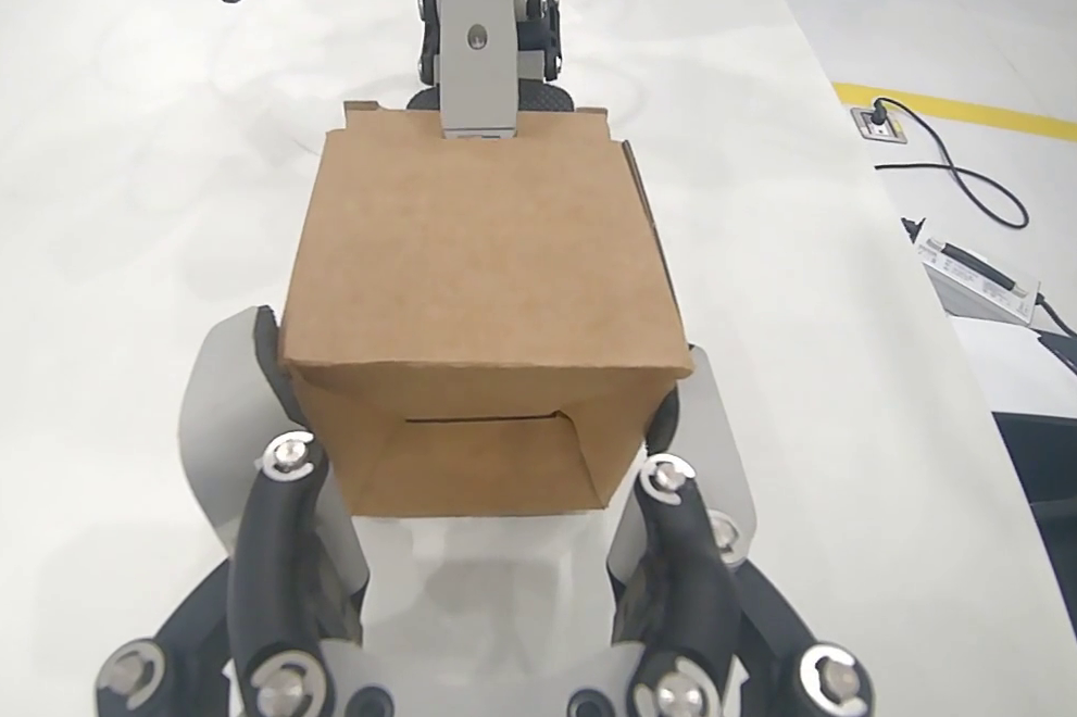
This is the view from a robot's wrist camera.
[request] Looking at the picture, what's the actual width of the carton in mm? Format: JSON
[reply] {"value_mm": 84}
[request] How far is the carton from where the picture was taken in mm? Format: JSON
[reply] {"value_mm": 115}
